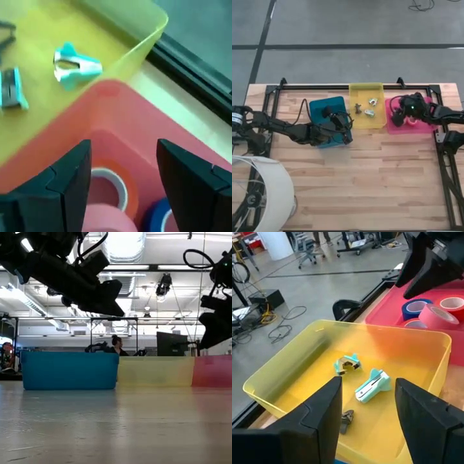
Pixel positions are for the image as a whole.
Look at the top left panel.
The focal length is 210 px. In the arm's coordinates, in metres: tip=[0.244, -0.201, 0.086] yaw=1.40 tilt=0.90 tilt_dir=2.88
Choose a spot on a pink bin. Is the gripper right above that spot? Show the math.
Pink bin: pixel (116, 116)
Going straight down, the gripper lands at: (109, 189)
Offset right in the image ≈ 0.008 m
Offset up in the image ≈ 0.076 m
Image right, in the arm's axes = (cos(yaw), sin(yaw)) = (cos(1.40), sin(1.40)) = (0.170, 0.985)
Image up, in the arm's axes = (-sin(yaw), cos(yaw)) = (-0.985, 0.170)
Move = offset right × image right + offset up × image up = 0.008 × (0.170, 0.985) + 0.076 × (-0.985, 0.170) = (-0.073, 0.021) m
Goal = tip + move = (0.244, -0.201) + (-0.073, 0.021) = (0.171, -0.180) m
Distance to move = √((-0.073)² + 0.021²) = 0.076 m
Lined up (within 0.02 m)? 0.076 ≥ 0.02, so no
